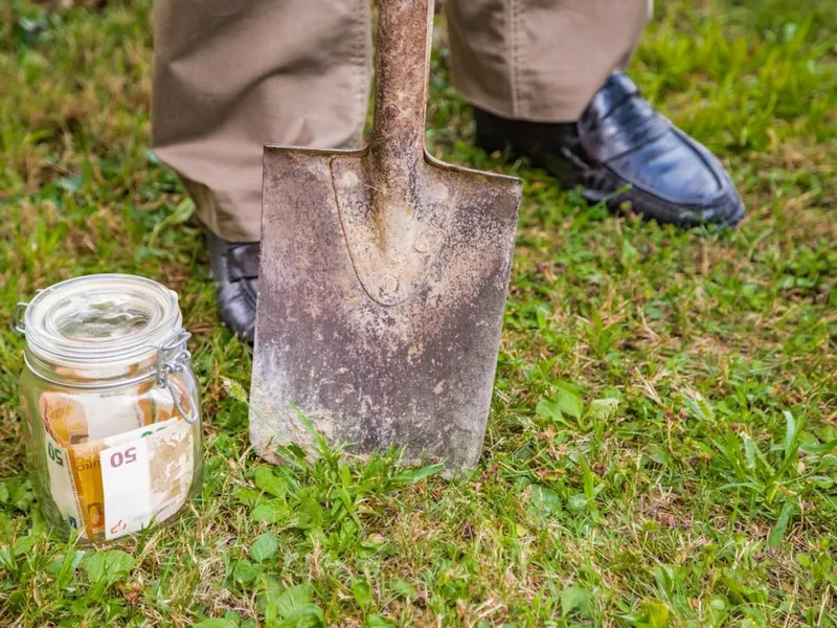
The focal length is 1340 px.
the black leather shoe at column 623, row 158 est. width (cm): 11.2
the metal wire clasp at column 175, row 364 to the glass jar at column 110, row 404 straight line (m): 0.046
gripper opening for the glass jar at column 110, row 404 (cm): 10.8
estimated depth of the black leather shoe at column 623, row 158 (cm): 122.0
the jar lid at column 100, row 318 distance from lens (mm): 844
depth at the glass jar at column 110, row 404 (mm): 823
